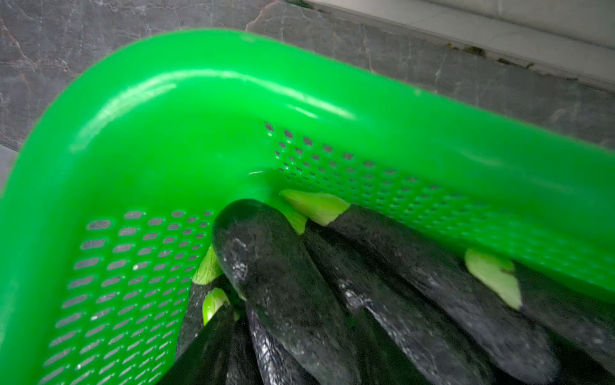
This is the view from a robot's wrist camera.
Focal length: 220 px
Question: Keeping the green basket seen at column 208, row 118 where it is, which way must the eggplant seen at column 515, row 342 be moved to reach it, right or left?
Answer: left

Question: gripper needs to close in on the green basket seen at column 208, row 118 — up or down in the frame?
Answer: up

